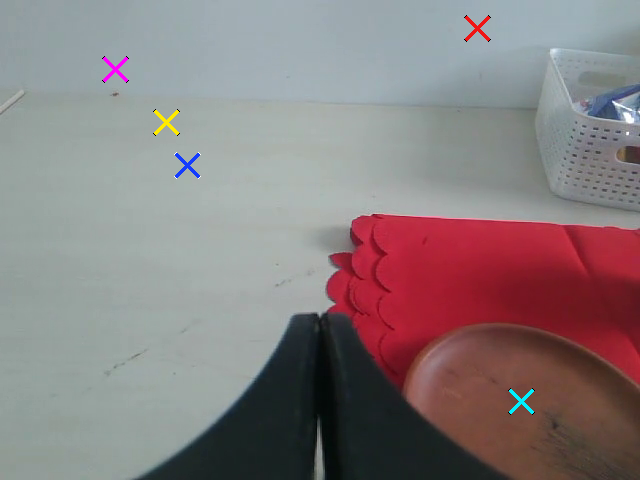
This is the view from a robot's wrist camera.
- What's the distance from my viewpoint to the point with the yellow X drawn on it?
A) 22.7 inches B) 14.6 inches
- A
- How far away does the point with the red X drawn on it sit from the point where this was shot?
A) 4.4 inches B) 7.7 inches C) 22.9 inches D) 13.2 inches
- C
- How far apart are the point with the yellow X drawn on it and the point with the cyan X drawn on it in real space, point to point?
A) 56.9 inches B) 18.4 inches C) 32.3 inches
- B
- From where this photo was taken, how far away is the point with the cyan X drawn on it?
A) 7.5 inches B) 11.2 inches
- B
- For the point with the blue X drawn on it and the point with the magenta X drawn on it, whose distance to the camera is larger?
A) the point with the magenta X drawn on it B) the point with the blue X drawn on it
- A
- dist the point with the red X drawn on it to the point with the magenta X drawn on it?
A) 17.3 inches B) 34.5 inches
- A
